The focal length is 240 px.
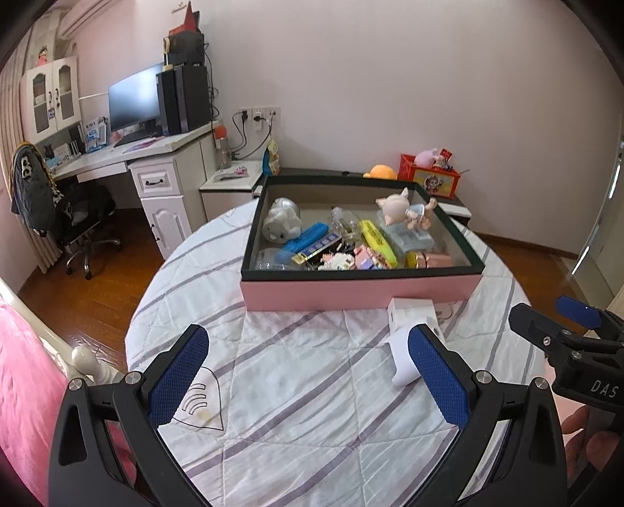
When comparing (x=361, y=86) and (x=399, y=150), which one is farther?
(x=399, y=150)

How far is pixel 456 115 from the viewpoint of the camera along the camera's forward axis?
105.8 centimetres

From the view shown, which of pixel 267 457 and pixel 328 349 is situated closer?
pixel 267 457

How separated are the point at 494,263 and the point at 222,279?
42.2 cm

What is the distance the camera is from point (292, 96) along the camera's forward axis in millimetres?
1133

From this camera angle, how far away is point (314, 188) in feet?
1.34

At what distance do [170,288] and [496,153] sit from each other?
6.104ft

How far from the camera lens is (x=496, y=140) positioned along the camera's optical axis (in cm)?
108.5

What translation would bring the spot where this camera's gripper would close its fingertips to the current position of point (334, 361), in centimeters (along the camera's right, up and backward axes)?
(2.7, -6.4, -8.0)

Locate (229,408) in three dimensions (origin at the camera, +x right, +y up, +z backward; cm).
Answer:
(-6.6, -13.0, -16.8)

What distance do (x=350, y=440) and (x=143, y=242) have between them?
5.996 feet

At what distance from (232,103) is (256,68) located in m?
0.26

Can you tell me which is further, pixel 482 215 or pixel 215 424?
pixel 482 215

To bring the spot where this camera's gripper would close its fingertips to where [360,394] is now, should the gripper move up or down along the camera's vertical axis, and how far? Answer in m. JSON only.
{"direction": "down", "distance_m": 0.087}

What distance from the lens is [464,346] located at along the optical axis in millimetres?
212

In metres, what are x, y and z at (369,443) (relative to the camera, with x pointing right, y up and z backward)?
(0.051, -0.152, -0.147)

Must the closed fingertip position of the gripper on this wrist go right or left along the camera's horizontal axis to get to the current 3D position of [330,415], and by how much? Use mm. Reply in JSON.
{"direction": "right", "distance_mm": 21}

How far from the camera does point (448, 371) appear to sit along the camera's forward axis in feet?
0.23

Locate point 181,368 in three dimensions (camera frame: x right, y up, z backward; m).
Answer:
(-0.050, -0.045, -0.080)

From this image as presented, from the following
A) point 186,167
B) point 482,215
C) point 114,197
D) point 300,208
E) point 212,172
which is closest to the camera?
point 300,208

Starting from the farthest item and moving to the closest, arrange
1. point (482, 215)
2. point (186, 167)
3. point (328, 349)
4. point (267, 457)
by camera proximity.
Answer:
1. point (482, 215)
2. point (186, 167)
3. point (328, 349)
4. point (267, 457)

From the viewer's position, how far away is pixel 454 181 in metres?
1.13

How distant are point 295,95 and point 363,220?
1151mm

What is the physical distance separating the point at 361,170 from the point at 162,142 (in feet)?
3.72

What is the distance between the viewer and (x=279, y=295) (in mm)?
238

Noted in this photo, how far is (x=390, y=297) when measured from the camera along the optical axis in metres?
0.25

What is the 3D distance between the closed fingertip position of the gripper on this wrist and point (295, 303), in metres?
0.12
